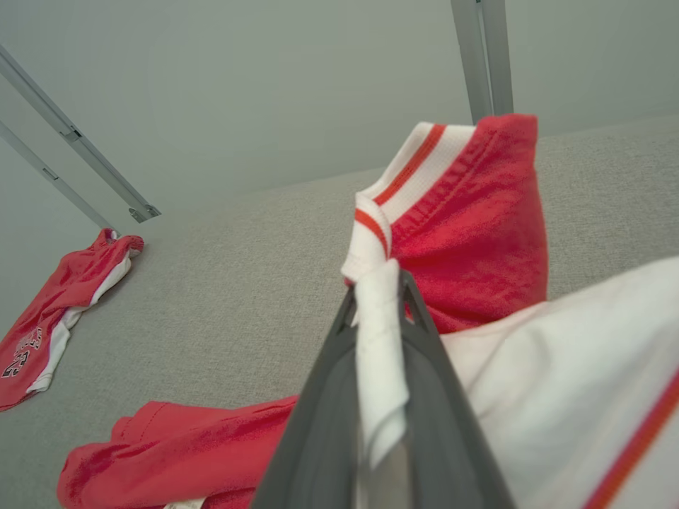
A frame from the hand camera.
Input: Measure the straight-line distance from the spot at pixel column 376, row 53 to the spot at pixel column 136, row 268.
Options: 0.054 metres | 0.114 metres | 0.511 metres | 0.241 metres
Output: 0.511 metres
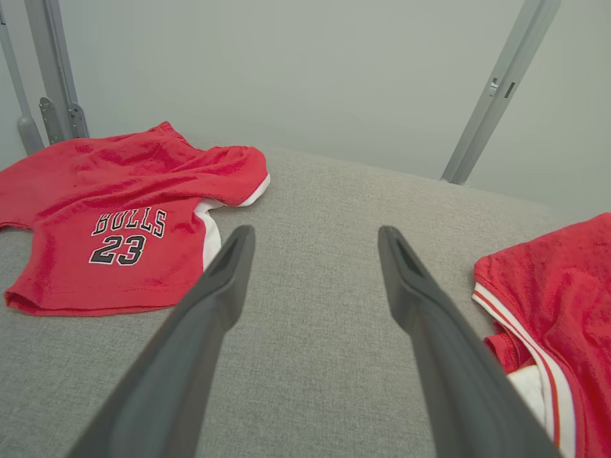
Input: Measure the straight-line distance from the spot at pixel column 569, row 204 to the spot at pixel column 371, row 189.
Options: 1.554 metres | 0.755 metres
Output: 0.755 metres
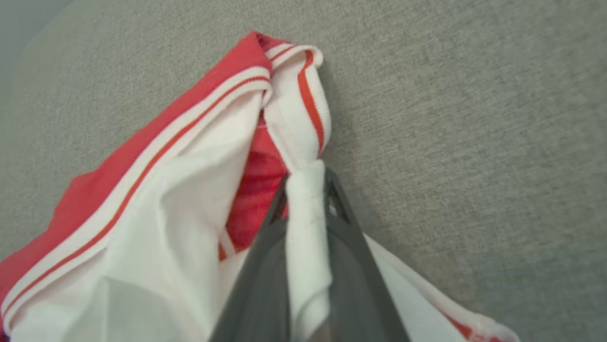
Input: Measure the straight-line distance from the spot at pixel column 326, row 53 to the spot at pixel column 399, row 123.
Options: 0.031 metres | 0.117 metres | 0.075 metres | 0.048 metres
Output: 0.048 metres
